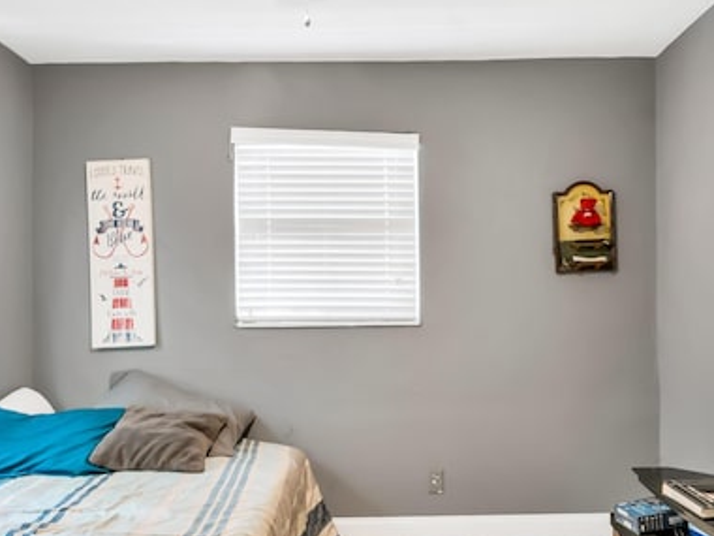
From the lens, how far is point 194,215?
302cm

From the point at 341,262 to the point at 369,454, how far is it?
1034 millimetres

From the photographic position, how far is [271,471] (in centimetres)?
236

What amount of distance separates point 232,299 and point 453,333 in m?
1.20

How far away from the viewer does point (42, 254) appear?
3.08 m

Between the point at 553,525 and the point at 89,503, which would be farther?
the point at 553,525

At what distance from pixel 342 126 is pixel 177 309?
131cm

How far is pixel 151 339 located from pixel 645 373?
263cm

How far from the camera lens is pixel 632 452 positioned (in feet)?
9.32

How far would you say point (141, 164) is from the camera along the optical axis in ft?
9.97

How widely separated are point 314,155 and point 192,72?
785 mm

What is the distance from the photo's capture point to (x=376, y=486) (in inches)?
114

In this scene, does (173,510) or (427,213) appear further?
(427,213)

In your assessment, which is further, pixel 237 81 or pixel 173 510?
pixel 237 81

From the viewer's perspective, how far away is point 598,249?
2.90 m

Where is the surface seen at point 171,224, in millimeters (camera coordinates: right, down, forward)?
(-976, -221, 3020)

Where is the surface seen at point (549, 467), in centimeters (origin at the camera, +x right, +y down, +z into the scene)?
(103, 107, 286)

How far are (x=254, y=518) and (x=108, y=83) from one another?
95.1 inches

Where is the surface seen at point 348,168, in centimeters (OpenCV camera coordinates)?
(-4, -52, 300)

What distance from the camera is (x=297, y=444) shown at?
2918 millimetres

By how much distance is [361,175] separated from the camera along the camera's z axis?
3000 mm
